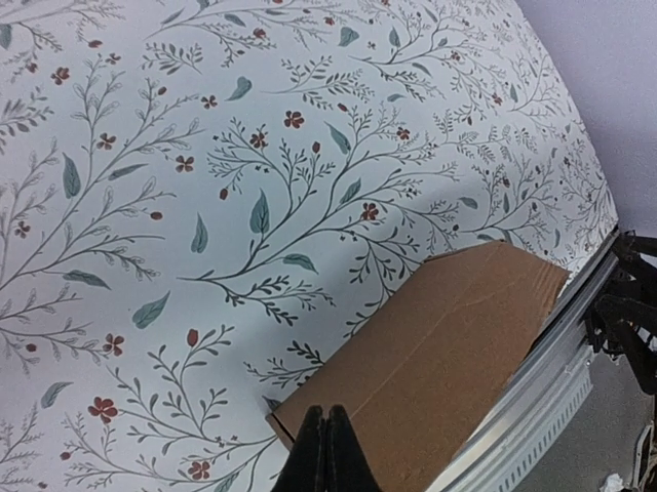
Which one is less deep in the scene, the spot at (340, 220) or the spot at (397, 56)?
the spot at (340, 220)

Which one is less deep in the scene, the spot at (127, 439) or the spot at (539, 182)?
the spot at (127, 439)

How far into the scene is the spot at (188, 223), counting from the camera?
0.225 m

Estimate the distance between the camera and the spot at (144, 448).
0.185 m

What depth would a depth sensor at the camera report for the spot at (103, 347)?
0.189 m

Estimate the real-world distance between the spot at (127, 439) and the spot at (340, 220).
0.223 m

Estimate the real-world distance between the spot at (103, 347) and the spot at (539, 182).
0.481 m

